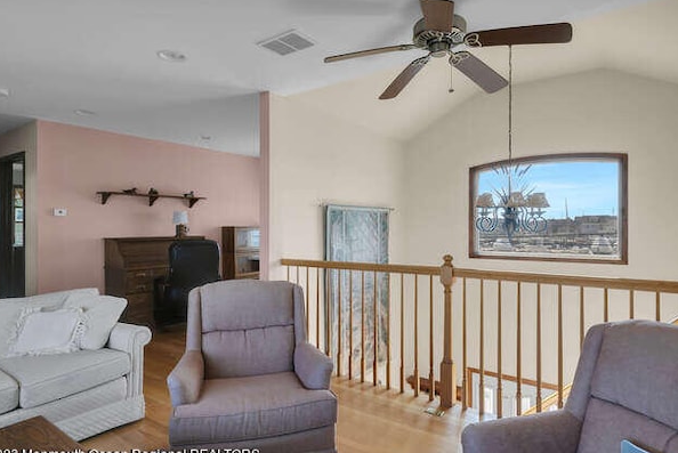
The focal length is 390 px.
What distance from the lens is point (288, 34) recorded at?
2.45 m

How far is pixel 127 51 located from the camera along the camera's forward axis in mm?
2667

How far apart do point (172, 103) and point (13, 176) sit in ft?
8.95

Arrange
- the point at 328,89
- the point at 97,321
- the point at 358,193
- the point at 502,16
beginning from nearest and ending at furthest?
the point at 502,16 → the point at 97,321 → the point at 328,89 → the point at 358,193

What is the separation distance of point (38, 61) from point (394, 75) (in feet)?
9.84

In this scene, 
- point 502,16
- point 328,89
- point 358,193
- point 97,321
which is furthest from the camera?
point 358,193

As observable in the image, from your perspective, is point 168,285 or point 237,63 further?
point 168,285

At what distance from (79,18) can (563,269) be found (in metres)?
5.00

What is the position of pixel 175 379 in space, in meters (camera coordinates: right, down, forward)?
(-0.76, 0.71, 1.80)

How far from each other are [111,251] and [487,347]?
4793 mm

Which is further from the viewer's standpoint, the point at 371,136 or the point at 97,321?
the point at 371,136

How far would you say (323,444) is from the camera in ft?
6.04

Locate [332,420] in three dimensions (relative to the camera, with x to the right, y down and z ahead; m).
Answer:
(-0.03, 0.93, 1.86)

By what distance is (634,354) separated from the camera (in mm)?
1372

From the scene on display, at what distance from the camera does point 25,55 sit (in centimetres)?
270

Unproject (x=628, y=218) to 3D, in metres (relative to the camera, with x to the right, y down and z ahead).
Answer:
(3.11, -0.09, 4.24)

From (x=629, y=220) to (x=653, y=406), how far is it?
145 inches

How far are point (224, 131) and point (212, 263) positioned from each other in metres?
1.70

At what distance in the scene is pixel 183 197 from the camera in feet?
18.0

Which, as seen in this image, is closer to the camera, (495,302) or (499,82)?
(499,82)

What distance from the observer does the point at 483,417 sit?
2607 mm

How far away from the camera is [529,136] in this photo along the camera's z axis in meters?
4.80

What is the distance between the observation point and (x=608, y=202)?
444 centimetres
